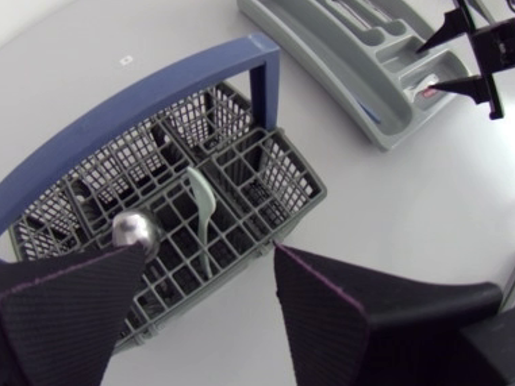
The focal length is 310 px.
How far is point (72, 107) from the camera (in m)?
0.39
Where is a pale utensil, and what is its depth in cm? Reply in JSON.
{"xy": [206, 200], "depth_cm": 18.0}
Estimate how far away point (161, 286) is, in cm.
18.7
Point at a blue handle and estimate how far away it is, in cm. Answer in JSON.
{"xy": [119, 114], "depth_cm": 12.1}
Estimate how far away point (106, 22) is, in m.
0.47
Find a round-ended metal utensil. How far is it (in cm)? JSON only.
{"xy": [133, 230], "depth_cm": 17.3}
